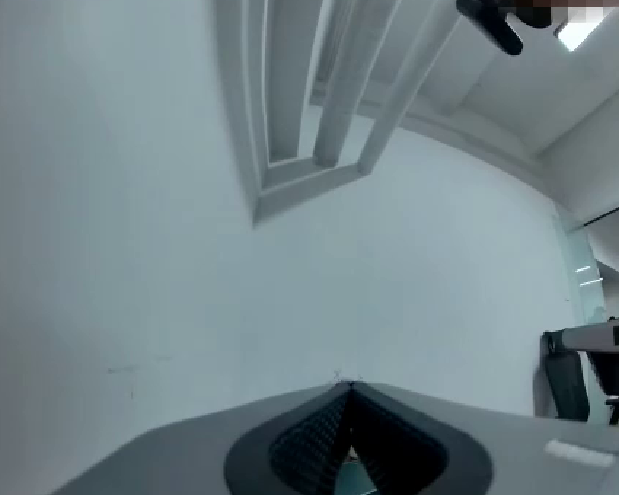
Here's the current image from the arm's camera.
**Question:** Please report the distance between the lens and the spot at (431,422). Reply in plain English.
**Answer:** From the viewpoint of this photo, the spot at (431,422) is 53 mm away.

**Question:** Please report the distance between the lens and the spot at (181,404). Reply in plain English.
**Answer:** From the viewpoint of this photo, the spot at (181,404) is 348 mm away.

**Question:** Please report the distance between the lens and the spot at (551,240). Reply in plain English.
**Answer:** From the viewpoint of this photo, the spot at (551,240) is 1166 mm away.

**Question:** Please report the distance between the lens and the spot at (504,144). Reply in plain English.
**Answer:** From the viewpoint of this photo, the spot at (504,144) is 1855 mm away.

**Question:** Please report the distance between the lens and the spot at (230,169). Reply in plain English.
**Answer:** From the viewpoint of this photo, the spot at (230,169) is 589 mm away.

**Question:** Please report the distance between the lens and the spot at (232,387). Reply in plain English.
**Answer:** From the viewpoint of this photo, the spot at (232,387) is 691 mm away.

